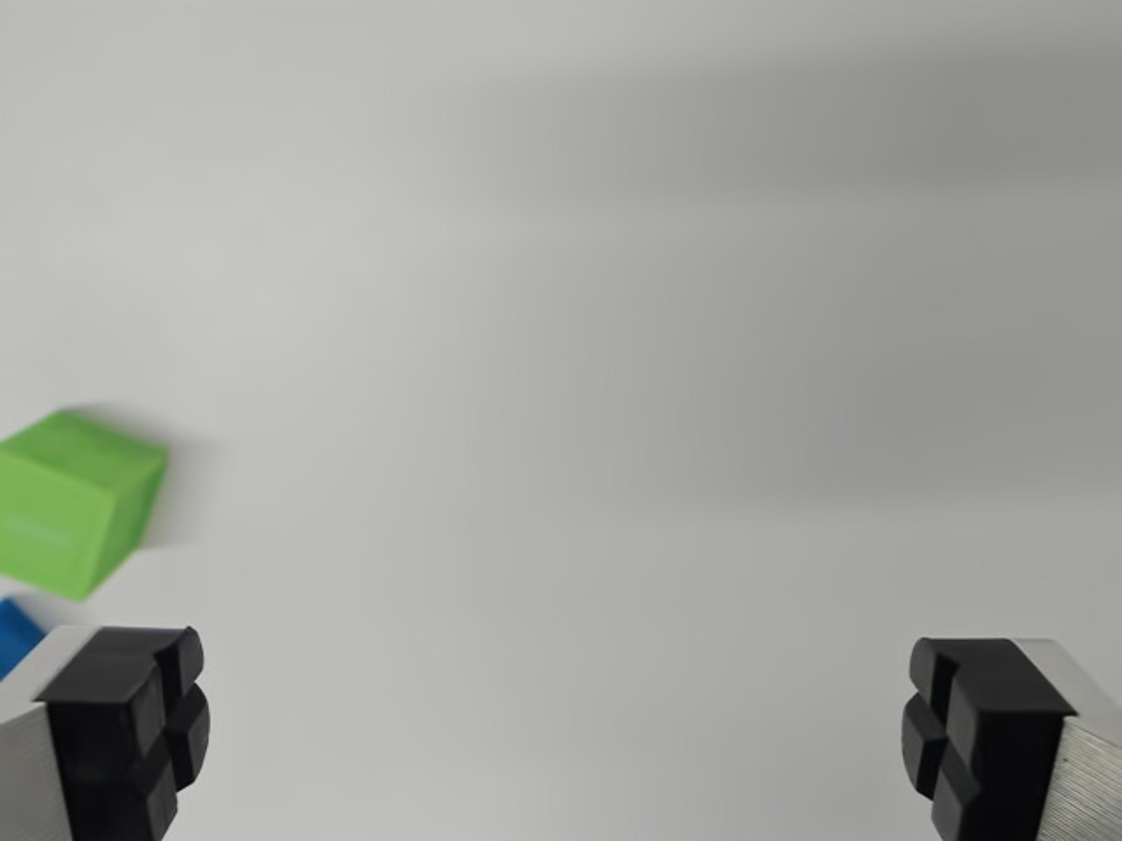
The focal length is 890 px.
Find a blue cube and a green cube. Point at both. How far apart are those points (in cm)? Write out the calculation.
Blue cube: pixel (18, 631), depth ≈ 43.0 cm
Green cube: pixel (74, 500), depth ≈ 36.5 cm
Difference across the image ≈ 9.4 cm
Depth difference = 43.0 − 36.5 = 6.5 cm
Total distance = √(difference across the image² + depth difference²) = √(9.4² + 6.5²) = 11.4 cm
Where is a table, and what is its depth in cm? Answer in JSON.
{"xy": [667, 351], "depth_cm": 40.3}
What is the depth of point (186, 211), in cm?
38.3
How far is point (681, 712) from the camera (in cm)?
45.9
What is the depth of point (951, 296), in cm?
39.8
